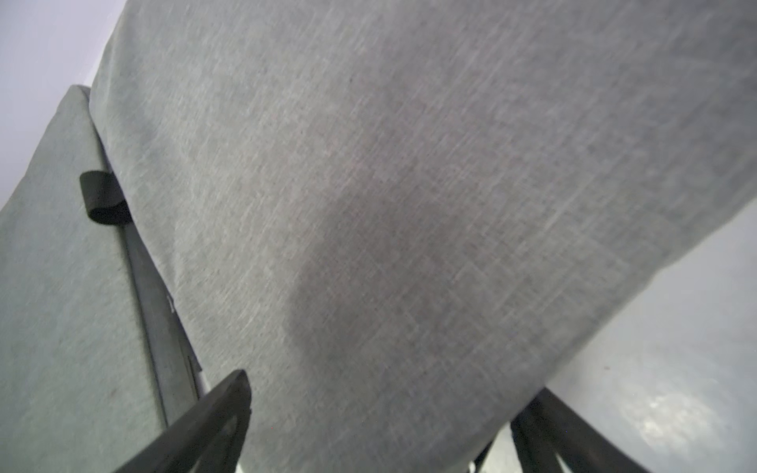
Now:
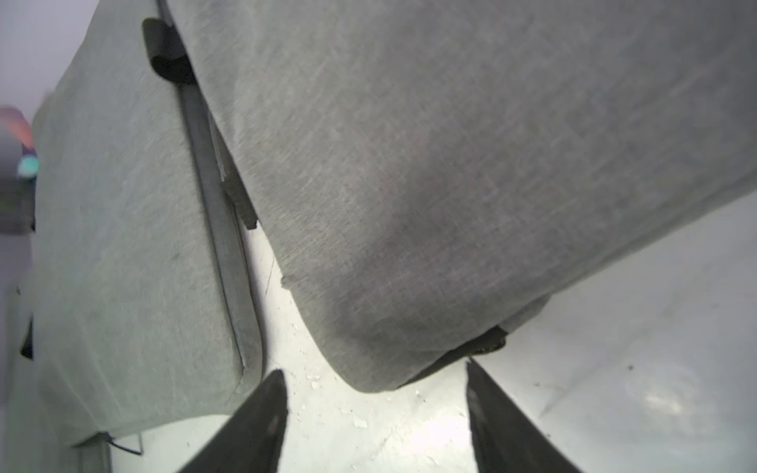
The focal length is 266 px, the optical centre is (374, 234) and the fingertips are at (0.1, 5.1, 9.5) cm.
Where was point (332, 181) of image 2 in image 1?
[270, 320]
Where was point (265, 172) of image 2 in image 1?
[205, 315]
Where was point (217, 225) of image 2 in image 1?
[158, 347]
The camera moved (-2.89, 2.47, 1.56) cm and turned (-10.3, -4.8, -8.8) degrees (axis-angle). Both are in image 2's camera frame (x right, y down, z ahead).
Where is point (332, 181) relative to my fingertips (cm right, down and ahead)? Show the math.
Same point in image 1: (270, 320)
Lens distortion: small, but non-square pixels can throw off triangulation
Depth by eye: about 12.8 cm
Right of the camera: about -2.0 cm
Down from the camera: about -2.4 cm
From the fingertips = (right, down, depth) - fingertips = (-2.0, -2.4, 12.8) - (0.1, 5.1, 9.5) = (-2.1, -7.5, 3.3) cm
Between the fingers? no
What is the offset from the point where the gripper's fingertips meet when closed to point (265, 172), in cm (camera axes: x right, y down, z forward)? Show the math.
Same point in image 1: (205, 315)
Lens distortion: small, but non-square pixels can throw off triangulation
Depth by eye: about 15.2 cm
Right of the camera: about -6.2 cm
Down from the camera: about -3.3 cm
From the fingertips = (right, down, depth) - fingertips = (-6.2, -3.3, 15.2) - (0.1, 5.1, 9.5) = (-6.3, -8.4, 5.7) cm
Between the fingers? no
